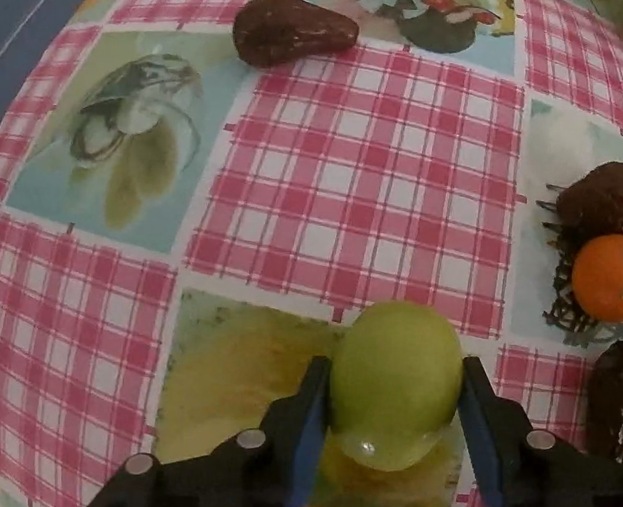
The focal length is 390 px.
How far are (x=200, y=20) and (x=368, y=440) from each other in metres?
0.211

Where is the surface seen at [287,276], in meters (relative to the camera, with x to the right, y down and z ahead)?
(-0.009, 0.008, 0.138)

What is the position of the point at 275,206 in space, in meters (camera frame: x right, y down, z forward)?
(-0.014, -0.018, 0.146)

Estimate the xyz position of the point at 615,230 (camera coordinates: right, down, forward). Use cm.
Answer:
(11.9, -1.1, 11.6)

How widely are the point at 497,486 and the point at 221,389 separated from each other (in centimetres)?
9.6

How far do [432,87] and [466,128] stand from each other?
1.02 inches

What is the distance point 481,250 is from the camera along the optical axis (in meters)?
0.138

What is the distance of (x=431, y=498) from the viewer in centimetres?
11.3

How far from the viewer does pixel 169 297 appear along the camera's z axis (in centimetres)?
13.8

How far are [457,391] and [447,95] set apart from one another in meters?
0.129

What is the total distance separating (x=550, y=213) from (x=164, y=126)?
0.175 metres

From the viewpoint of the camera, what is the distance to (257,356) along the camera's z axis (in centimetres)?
13.1

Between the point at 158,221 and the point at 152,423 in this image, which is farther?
the point at 158,221

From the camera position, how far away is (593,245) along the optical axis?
0.116m

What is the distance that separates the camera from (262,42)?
0.470 feet

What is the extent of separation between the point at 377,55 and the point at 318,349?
13.4 centimetres

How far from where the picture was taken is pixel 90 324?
136mm

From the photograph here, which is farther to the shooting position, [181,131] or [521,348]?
[181,131]

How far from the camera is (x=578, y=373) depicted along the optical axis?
122 mm

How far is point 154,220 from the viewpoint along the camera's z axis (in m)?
0.147

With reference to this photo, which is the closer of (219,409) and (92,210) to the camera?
(219,409)
